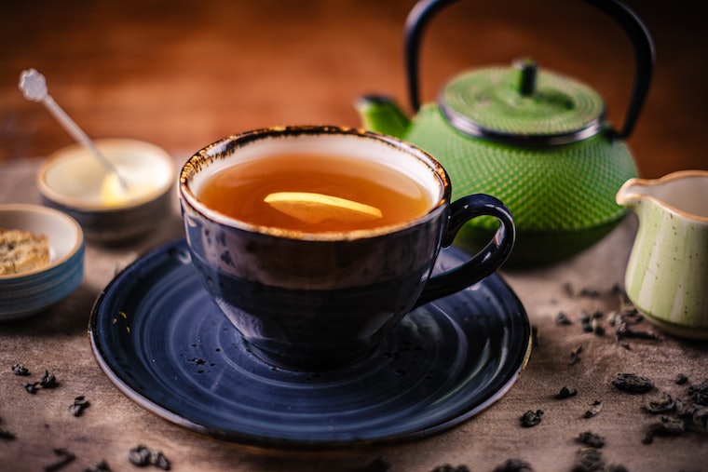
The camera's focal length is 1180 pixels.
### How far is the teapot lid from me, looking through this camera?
55 cm

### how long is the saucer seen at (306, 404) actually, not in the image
16 cm

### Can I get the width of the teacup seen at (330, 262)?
9 cm

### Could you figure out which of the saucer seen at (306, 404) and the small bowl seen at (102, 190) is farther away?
The small bowl

